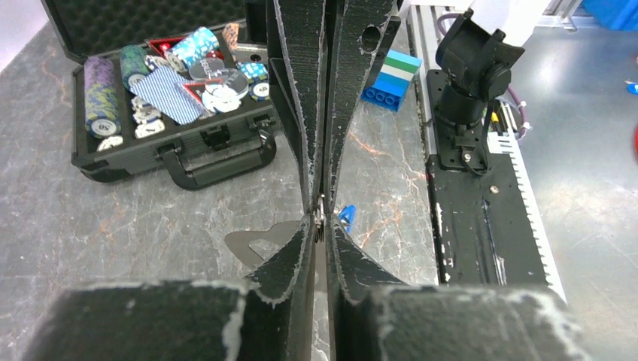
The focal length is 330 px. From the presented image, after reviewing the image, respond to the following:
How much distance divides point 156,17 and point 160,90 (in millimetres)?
177

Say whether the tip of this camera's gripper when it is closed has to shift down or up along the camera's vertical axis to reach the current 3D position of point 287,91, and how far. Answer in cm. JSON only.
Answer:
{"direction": "up", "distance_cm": 6.3}

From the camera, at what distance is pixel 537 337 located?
3.1cm

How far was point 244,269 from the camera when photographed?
0.37 m

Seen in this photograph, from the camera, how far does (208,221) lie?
0.40m

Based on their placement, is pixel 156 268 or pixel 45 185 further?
pixel 45 185

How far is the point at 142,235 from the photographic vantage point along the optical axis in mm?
390

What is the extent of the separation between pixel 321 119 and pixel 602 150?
51.1 centimetres

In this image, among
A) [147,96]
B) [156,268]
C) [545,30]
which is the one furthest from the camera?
[545,30]

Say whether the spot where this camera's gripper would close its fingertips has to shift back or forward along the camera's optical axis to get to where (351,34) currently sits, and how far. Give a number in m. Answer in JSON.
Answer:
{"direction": "back", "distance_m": 0.029}

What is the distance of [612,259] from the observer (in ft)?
1.22

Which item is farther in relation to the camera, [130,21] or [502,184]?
[130,21]

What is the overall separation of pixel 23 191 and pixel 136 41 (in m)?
0.27

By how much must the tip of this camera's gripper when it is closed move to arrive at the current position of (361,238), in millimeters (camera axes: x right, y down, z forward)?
(47, 49, 240)

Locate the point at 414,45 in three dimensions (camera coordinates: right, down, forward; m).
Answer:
(0.164, -0.245, 0.584)

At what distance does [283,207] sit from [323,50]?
0.993ft

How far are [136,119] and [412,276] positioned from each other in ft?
1.31

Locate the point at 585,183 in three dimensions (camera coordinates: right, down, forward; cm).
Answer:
(34.7, 0.2, 42.8)

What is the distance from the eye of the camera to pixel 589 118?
0.49 m

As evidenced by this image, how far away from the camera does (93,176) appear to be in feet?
1.28

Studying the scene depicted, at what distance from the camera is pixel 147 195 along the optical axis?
0.42 m

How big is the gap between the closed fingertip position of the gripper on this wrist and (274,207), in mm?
269

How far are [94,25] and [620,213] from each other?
782 millimetres

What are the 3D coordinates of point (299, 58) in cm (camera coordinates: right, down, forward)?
(-0.9, -4.7, 12.3)

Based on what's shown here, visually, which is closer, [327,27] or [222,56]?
[327,27]

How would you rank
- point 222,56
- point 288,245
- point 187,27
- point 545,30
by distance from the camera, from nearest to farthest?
point 288,245 < point 222,56 < point 187,27 < point 545,30

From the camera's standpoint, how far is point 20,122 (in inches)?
19.14
